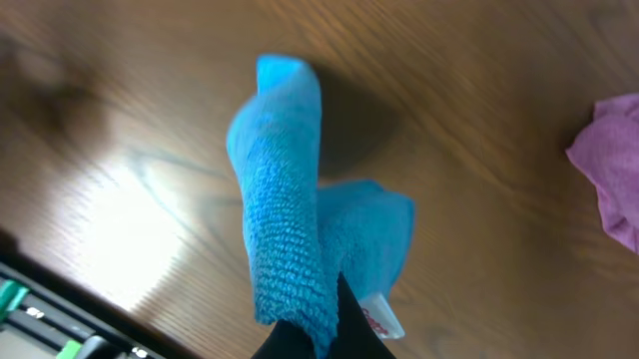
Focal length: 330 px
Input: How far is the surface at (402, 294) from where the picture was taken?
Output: 16.1 in.
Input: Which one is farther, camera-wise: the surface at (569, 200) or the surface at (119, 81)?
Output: The surface at (569, 200).
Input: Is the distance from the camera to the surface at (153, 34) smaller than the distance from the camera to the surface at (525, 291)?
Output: Yes.
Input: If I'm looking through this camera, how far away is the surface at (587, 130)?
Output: 16.0 in.
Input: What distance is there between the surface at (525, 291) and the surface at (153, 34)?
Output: 22.0 in.
